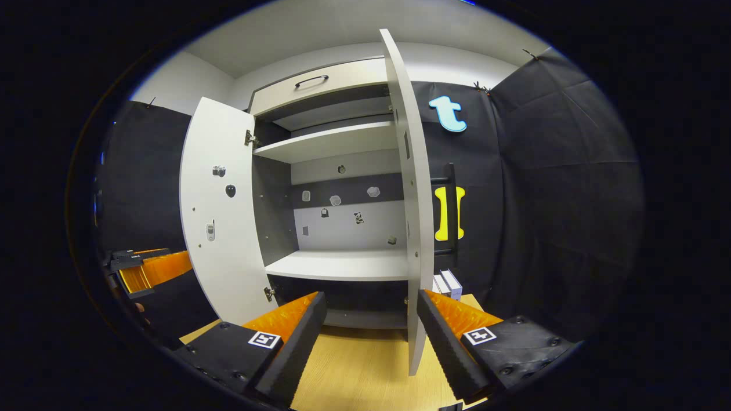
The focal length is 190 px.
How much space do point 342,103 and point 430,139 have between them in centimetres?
43.9

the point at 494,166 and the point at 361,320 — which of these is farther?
the point at 494,166

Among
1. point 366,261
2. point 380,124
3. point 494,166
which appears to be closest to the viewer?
point 380,124

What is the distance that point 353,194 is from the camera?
726 mm

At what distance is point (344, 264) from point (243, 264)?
325 mm

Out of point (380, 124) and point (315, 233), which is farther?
point (315, 233)

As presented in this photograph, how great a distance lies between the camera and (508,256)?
2.270 ft

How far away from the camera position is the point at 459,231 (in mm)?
778

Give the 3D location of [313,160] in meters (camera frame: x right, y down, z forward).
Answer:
(-0.221, -0.220, 0.750)

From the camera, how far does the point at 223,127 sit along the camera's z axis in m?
0.385

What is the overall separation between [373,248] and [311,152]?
48.6cm

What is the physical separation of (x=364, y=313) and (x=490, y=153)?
37.73 inches

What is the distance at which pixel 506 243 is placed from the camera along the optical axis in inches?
28.00

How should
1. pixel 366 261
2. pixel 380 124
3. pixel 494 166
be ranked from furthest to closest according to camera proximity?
pixel 494 166
pixel 366 261
pixel 380 124

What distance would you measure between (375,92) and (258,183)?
1.702 feet

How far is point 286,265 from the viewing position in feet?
1.870

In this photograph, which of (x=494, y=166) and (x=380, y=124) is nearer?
(x=380, y=124)

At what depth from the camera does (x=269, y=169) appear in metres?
0.635

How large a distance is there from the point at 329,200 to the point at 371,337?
0.630 meters

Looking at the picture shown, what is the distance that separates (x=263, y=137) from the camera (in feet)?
1.935

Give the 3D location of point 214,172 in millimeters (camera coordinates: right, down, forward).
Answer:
(-410, -106, 375)

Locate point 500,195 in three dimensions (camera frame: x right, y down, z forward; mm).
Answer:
(651, -60, 727)

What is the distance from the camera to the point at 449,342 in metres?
0.061
